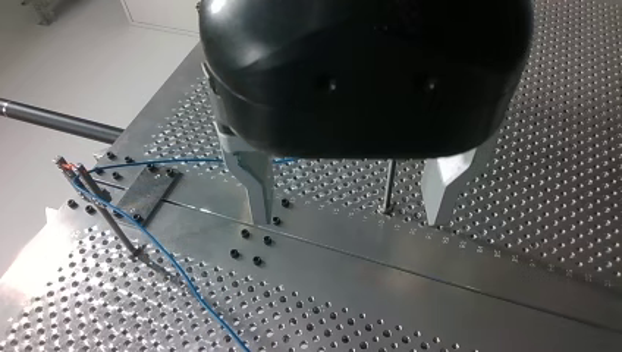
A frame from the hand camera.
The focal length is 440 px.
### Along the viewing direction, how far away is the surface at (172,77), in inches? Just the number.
29.9

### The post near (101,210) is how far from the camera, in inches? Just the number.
19.3

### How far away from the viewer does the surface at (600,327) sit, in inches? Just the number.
18.6

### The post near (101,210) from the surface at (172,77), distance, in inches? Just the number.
13.5

